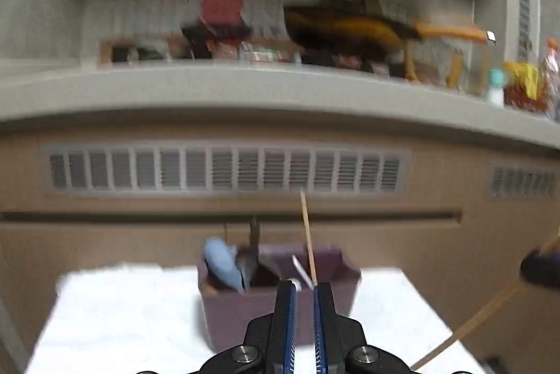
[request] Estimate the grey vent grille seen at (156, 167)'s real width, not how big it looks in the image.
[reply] 7.2 centimeters
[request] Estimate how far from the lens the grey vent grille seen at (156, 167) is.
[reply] 42.8 centimeters
